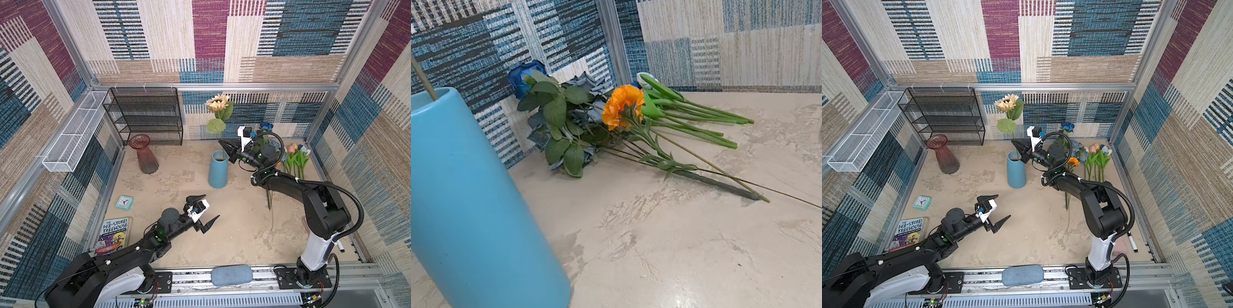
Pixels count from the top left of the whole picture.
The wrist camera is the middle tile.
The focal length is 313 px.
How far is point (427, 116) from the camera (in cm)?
19.9
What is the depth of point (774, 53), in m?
0.644
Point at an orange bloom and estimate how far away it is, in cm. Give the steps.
Pixel: (622, 105)
Edges: (602, 113), (644, 101)
Apparent span = √((644 − 602)² + (113 − 101)²) = 44 px
Real span ≈ 7.0 cm
Depth = focal length × real span ÷ apparent span = 313 × 7.0 ÷ 44 = 49.8 cm
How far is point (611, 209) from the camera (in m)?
0.444
